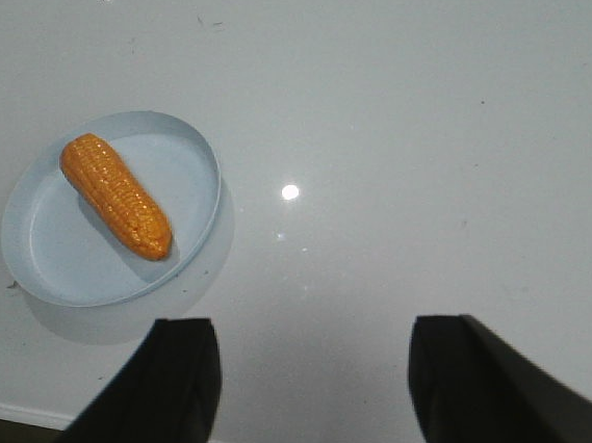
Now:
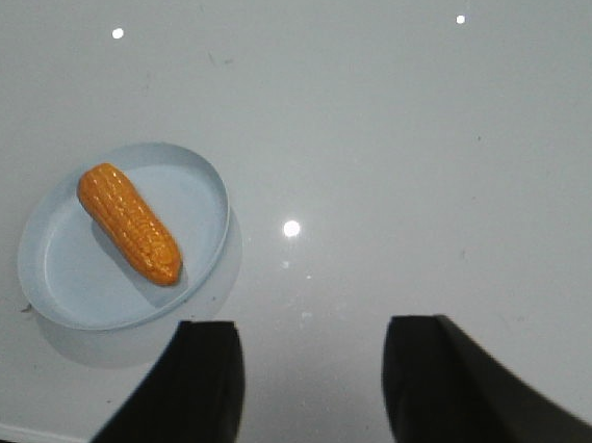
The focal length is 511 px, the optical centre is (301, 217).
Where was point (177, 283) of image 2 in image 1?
[167, 257]
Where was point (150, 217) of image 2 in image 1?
[137, 190]
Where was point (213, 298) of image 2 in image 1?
[206, 273]
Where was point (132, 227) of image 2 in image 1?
[118, 200]
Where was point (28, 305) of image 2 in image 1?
[14, 281]
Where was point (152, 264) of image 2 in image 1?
[140, 239]
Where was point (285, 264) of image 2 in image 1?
[280, 236]
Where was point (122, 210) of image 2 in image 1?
[107, 183]
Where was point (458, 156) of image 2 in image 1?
[459, 121]
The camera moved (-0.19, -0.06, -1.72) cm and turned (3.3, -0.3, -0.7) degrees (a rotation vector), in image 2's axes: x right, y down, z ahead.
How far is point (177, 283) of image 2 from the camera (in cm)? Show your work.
Match in image 1: (167, 257)
Lens distortion: small
Without the rotation = (167, 257) rotated by (-3.3, 0.3, 0.7) degrees = (168, 285)
Shift in x = 168 - 177 = -9 px, too small to triangulate
Estimated depth ~ 42.1 cm
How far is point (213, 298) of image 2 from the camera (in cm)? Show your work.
Match in image 1: (206, 273)
Lens distortion: small
Without the rotation = (206, 273) rotated by (-3.3, 0.3, 0.7) degrees = (207, 302)
Shift in x = 207 - 213 = -6 px, too small to triangulate
Estimated depth ~ 41.0 cm
